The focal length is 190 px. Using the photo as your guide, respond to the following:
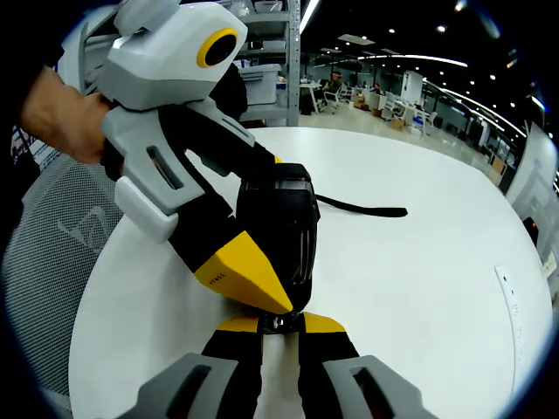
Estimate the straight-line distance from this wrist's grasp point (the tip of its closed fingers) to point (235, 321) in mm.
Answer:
49

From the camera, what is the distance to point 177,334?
4.39 inches

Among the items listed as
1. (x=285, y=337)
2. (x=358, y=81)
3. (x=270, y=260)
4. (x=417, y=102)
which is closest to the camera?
(x=270, y=260)

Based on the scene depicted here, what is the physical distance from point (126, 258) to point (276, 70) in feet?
3.465

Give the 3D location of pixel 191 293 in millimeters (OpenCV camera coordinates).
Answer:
(-79, 62, 139)

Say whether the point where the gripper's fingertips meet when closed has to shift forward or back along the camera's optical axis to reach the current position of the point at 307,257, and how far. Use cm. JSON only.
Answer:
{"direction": "back", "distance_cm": 2.8}

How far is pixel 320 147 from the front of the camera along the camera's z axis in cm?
35.0

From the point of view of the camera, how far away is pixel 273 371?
99 mm

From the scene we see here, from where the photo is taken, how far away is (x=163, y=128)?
76mm

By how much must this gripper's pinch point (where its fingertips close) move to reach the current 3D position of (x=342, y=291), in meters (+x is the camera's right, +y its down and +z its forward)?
(0.047, -0.004, 0.018)

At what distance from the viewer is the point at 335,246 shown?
0.582 feet

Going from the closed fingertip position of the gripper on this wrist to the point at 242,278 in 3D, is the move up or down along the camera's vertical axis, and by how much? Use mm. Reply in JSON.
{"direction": "up", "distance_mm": 39}

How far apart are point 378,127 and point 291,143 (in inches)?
154.39

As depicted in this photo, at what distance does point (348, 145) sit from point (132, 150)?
1.325 ft

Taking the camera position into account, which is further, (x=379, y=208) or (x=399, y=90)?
(x=399, y=90)

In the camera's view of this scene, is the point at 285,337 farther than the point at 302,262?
Yes

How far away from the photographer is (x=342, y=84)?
12.667 ft

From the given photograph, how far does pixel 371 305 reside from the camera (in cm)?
13.3

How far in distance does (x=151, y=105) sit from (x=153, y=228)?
6.7 cm

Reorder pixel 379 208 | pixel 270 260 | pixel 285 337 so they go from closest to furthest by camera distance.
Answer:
pixel 270 260, pixel 285 337, pixel 379 208

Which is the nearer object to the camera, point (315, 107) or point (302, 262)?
point (302, 262)

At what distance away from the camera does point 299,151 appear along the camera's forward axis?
334mm

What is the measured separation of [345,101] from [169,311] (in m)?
5.758

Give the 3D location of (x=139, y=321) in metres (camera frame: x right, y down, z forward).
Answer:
(-0.130, 0.089, 0.112)

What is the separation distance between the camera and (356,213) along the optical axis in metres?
0.212

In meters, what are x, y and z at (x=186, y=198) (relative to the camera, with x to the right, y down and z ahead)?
(-0.041, -0.011, 0.071)

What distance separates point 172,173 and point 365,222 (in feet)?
0.648
